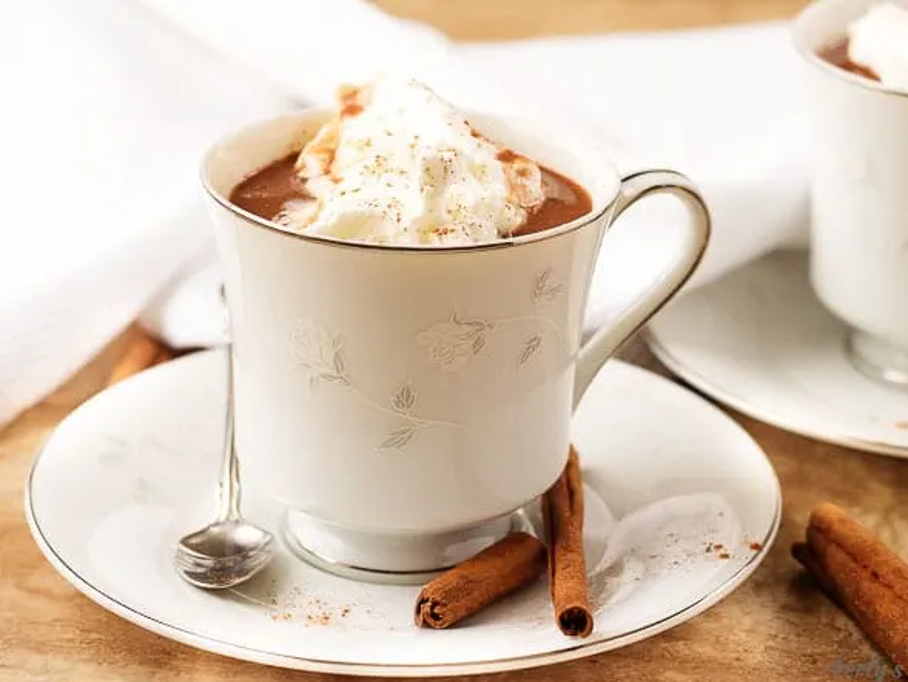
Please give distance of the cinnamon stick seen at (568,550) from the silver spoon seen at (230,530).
69 mm
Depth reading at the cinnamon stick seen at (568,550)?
491 mm
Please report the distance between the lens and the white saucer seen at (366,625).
472 mm
